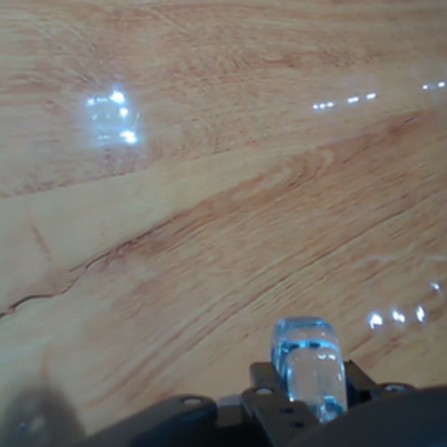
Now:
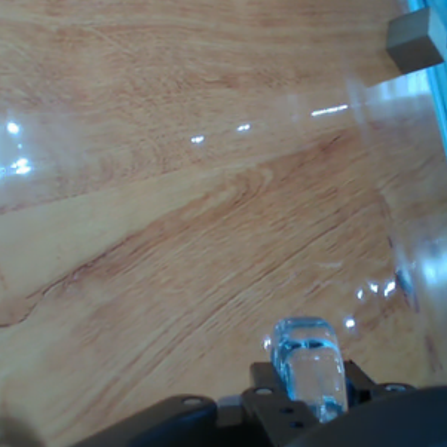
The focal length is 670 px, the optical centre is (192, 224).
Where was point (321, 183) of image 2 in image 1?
[387, 167]
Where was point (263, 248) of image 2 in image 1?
[318, 232]
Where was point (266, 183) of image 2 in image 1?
[326, 165]
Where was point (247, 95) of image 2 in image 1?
[310, 75]
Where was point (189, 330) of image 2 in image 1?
[234, 310]
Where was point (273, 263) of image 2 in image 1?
[329, 247]
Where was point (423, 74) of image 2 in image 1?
out of view
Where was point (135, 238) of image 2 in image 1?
[183, 217]
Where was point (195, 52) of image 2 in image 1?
[256, 31]
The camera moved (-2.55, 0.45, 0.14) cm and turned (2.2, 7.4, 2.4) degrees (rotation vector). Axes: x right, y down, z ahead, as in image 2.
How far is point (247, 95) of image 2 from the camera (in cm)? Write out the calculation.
Same point in image 1: (310, 75)
Lens distortion: small
Without the rotation = (310, 75) rotated by (-2.2, -7.4, -2.4) degrees = (216, 101)
Shift in x = 216 - 247 = -31 px
Pixels from centre = 216 - 192 = 24 px
Depth = (focal length × move right - pixels from centre × move ahead) / shift = (670 × (-2.55) - 24 × 0.14) / (-31) = (-1708.5 - 3.36) / (-31) = -1711.86 / (-31) = 55.2 cm
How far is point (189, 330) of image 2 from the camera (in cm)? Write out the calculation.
Same point in image 1: (234, 310)
Lens distortion: small
Without the rotation = (234, 310) rotated by (-2.2, -7.4, -2.4) degrees = (151, 336)
Shift in x = 151 - 189 = -38 px
Pixels from centre = 151 - 192 = -41 px
Depth = (focal length × move right - pixels from centre × move ahead) / shift = (670 × (-2.55) - (-41) × 0.14) / (-38) = (-1708.5 - (-5.74)) / (-38) = -1702.76 / (-38) = 44.8 cm
